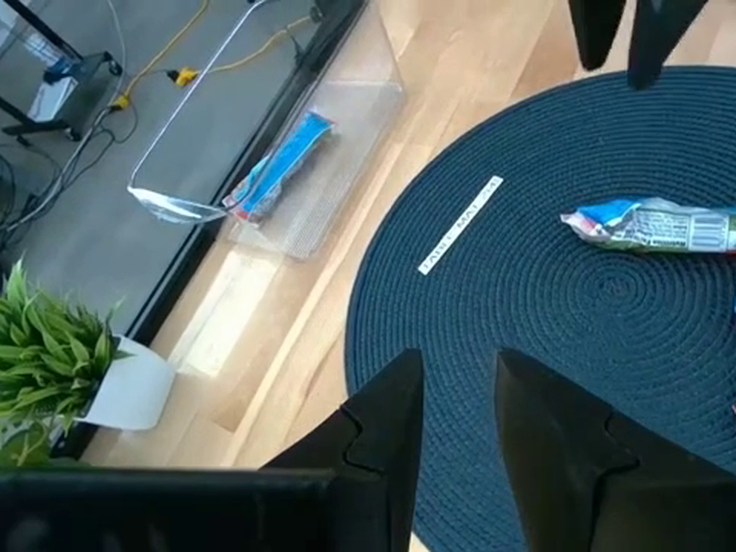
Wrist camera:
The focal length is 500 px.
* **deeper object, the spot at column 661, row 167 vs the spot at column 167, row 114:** The spot at column 167, row 114.
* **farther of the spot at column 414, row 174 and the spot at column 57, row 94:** The spot at column 57, row 94.
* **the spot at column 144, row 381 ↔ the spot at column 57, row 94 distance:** 3534 millimetres.
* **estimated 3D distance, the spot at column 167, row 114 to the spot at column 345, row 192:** 2631 millimetres.
